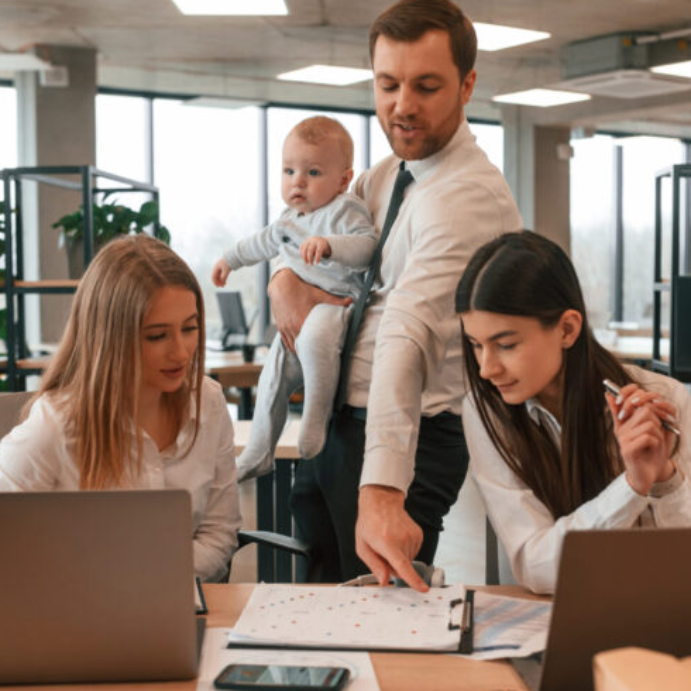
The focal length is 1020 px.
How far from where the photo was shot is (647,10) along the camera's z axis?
7.17 metres

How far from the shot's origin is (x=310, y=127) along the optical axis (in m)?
2.64

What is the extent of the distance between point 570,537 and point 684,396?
2.76ft

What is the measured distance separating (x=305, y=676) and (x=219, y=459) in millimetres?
887

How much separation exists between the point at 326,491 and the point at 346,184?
0.94m

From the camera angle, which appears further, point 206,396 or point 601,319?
point 601,319

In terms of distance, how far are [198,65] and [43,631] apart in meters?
8.55

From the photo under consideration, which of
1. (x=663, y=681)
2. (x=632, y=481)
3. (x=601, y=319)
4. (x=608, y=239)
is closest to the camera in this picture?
(x=663, y=681)

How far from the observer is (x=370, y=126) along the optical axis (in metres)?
11.0

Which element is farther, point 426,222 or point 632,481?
point 426,222

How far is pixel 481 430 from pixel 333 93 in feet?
29.1

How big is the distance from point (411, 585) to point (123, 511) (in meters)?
0.51

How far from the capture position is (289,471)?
3248mm

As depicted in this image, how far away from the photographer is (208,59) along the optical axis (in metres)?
9.02

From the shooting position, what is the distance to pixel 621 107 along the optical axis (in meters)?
9.66

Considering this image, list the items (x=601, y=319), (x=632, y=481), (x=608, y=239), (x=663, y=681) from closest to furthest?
1. (x=663, y=681)
2. (x=632, y=481)
3. (x=601, y=319)
4. (x=608, y=239)

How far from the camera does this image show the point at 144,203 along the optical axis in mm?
5476

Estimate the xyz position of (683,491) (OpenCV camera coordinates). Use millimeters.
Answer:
(526, 227, 1567)

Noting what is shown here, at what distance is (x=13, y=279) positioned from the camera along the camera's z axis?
5.01 metres

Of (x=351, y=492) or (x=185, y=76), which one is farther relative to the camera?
(x=185, y=76)

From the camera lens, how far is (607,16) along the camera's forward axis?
7348 millimetres

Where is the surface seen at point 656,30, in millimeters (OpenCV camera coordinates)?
(2375, -2407, 7783)

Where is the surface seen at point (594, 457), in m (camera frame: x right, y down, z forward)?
(0.43, 0.19, 1.74)
